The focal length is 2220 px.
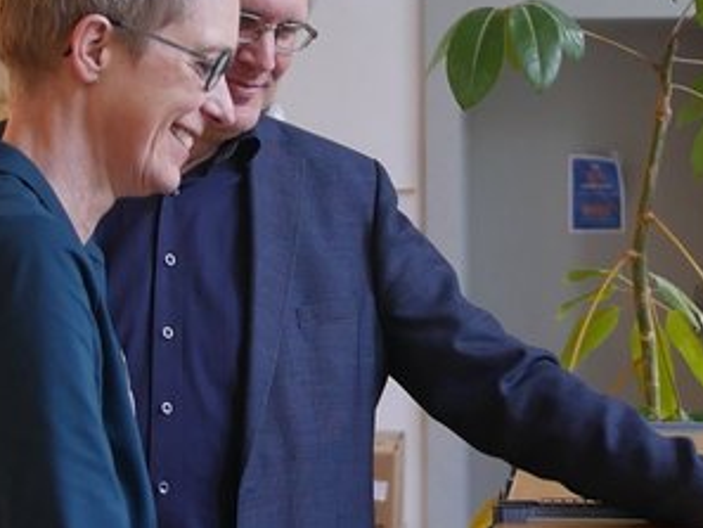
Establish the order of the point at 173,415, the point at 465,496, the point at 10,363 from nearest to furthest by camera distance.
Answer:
the point at 10,363, the point at 173,415, the point at 465,496

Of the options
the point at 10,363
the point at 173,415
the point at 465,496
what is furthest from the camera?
the point at 465,496

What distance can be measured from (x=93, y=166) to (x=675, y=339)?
2953 millimetres

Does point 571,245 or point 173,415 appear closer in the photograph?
point 173,415

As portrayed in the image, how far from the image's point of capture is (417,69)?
7.83 meters

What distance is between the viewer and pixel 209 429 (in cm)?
224

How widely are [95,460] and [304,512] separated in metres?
0.77

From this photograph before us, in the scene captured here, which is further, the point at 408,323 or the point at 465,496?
the point at 465,496

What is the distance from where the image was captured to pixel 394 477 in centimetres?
723

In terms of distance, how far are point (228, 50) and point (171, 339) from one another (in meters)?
0.62

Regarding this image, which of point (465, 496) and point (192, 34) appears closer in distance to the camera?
point (192, 34)

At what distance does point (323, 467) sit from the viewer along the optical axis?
2274 mm

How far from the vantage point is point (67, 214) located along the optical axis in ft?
5.43

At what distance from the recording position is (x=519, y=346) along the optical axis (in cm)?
235

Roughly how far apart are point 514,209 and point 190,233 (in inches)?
239

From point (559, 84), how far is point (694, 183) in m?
0.62

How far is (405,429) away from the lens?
7.95 meters

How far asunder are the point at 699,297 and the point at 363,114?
1479 millimetres

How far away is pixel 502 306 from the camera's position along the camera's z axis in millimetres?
8323

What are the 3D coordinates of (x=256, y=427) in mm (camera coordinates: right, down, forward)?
(-95, 163, 2219)

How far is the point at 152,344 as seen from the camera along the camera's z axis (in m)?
2.24

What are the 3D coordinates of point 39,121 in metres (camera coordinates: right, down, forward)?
(-0.23, -0.11, 1.66)

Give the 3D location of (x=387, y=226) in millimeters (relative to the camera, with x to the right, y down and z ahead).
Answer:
(38, -41, 2381)
